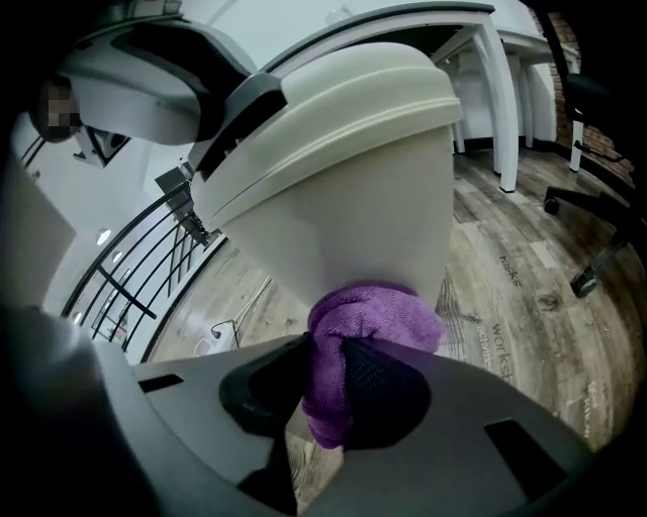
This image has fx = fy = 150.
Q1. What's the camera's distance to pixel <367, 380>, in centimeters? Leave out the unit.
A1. 6.8

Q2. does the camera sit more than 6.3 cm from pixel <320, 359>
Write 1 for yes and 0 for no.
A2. 1

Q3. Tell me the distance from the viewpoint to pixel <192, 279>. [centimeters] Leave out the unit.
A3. 147.4

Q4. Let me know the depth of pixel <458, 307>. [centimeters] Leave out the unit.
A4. 28.0

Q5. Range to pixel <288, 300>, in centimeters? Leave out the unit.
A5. 55.1

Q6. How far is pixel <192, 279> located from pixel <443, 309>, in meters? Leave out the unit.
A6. 2.218

